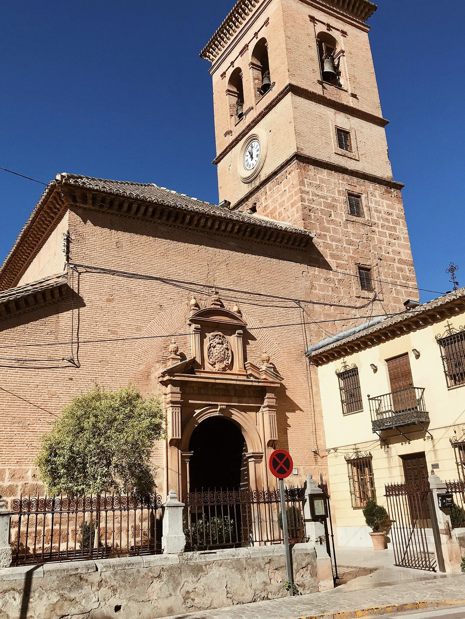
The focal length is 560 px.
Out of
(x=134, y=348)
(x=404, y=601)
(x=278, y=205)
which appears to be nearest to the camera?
(x=404, y=601)

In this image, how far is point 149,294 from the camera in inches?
606

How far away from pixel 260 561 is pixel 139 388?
6.29 meters

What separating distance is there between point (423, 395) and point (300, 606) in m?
7.26

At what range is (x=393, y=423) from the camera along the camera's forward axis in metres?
14.4

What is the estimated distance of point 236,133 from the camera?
24984 mm

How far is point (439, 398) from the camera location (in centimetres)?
1372

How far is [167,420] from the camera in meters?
14.3

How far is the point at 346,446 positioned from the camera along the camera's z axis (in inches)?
639

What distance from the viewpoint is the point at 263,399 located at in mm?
16062

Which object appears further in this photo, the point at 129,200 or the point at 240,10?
the point at 240,10

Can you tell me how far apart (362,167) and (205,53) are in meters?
10.8

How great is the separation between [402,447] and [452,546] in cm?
423

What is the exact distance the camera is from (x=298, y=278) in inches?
727

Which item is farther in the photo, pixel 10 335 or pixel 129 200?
pixel 129 200

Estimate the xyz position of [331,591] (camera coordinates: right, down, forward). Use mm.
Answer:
(1650, 4703, 9367)

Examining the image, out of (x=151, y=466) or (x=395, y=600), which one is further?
(x=151, y=466)

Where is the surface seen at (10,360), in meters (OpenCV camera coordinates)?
(-5.03, 1.16, 12.76)

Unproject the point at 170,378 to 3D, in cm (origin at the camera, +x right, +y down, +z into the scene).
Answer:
(-159, 176, 1444)

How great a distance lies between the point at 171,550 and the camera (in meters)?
8.59

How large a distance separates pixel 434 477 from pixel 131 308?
841cm

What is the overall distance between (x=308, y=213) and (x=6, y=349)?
11182 millimetres

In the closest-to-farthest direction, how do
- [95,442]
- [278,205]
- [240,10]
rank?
1. [95,442]
2. [278,205]
3. [240,10]
